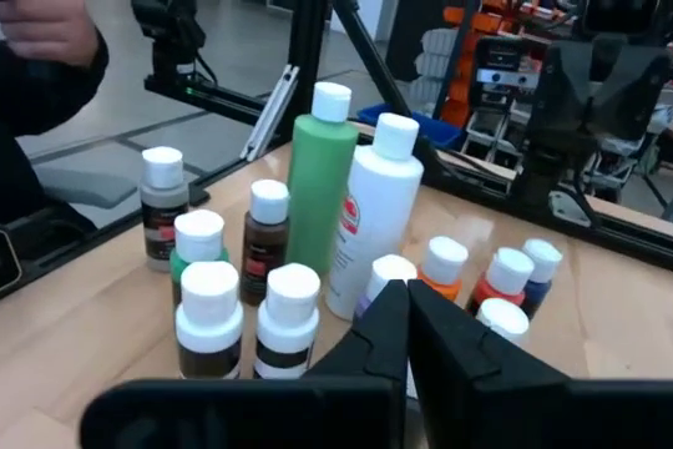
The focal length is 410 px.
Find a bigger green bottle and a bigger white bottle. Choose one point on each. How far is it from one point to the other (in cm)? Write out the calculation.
Bigger green bottle: pixel (325, 135), depth ≈ 29.7 cm
Bigger white bottle: pixel (385, 172), depth ≈ 26.5 cm
Offset in the image plane ≈ 5.3 cm
Depth offset = 29.7 − 26.5 = 3.2 cm
Distance = √(offset in the image plane² + depth offset²) = √(5.3² + 3.2²) = 6.2 cm
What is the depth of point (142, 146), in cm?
232.8
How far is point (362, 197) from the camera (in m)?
0.277
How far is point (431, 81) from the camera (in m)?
2.537
